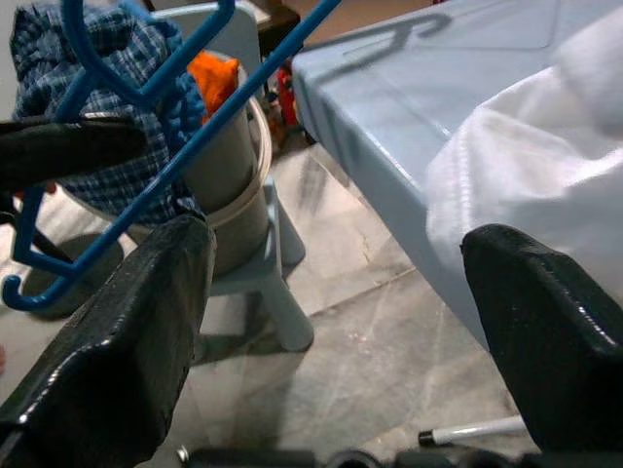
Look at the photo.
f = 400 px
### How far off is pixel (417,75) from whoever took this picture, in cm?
Approximately 23.0 cm.

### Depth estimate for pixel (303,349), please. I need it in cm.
It's about 94.5 cm away.

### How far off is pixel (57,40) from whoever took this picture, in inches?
Around 16.5 in.

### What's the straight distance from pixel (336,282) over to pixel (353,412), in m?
About 0.330 m apart.

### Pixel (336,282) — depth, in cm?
105.1 cm from the camera.

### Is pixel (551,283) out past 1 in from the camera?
Yes.

